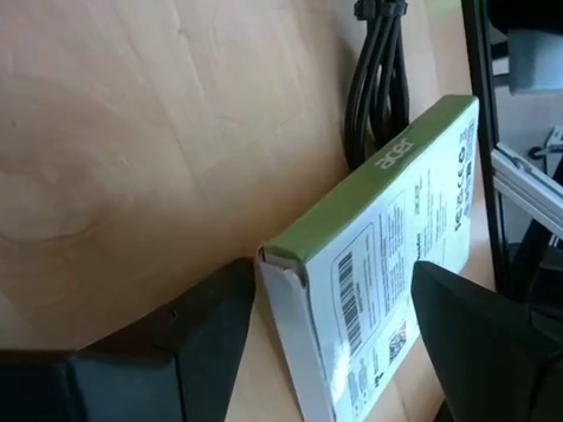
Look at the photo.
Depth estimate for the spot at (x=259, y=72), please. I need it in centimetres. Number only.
10.3

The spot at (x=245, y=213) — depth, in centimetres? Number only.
10.3

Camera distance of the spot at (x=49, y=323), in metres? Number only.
0.071

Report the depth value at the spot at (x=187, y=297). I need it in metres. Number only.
0.080

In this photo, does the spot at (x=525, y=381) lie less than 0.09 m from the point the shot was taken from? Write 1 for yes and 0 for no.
1

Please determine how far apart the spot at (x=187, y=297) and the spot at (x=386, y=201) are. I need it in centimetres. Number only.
5.6

